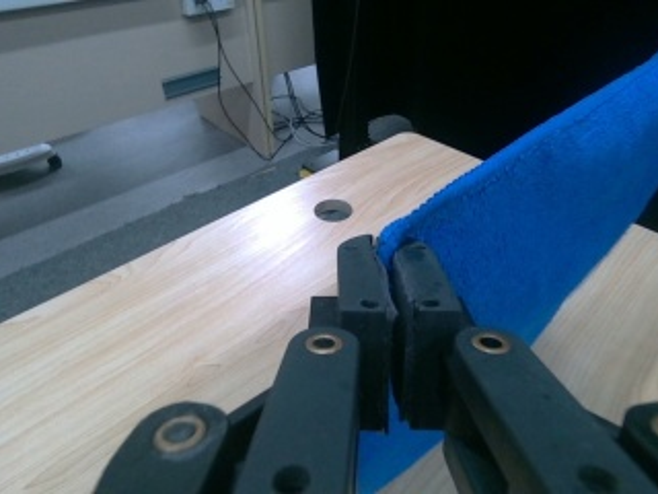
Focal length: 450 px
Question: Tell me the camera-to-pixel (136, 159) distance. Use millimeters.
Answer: About 1854 mm

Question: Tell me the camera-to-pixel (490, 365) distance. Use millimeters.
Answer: About 65 mm

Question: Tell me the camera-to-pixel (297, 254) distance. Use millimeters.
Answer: About 509 mm

